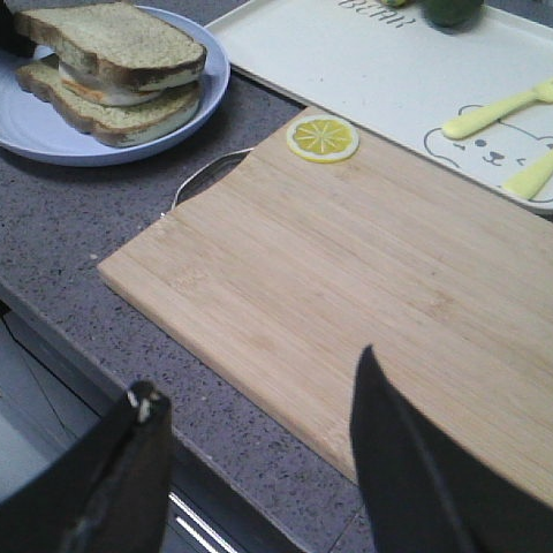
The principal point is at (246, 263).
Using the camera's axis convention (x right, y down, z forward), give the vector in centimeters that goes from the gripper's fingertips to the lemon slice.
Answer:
(5.8, -13.1, 33.7)
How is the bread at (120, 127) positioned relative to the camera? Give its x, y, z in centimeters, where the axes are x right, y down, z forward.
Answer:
(-10.1, -10.9, 45.5)
